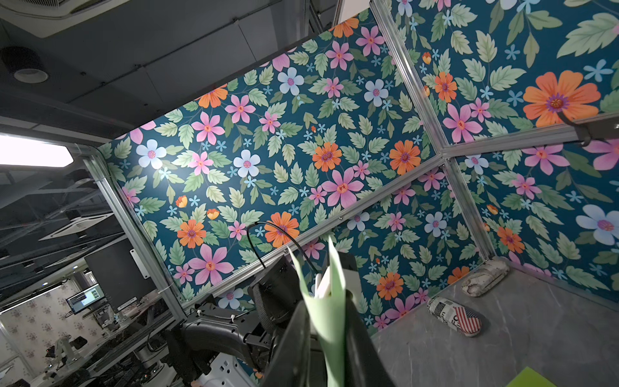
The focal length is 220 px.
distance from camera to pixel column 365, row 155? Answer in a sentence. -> The camera is 780 mm from pixel column 365, row 155.
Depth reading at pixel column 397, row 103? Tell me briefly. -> Somewhere near 784 mm.
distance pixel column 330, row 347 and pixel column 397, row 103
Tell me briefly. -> Somewhere around 834 mm.
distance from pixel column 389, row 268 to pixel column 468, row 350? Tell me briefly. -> 303 mm
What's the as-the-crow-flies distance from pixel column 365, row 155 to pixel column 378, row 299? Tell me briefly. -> ~499 mm
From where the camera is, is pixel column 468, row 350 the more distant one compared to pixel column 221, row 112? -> No
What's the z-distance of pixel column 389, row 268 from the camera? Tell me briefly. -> Around 811 mm.
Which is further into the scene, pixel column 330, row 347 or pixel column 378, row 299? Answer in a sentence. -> Pixel column 378, row 299 is further.
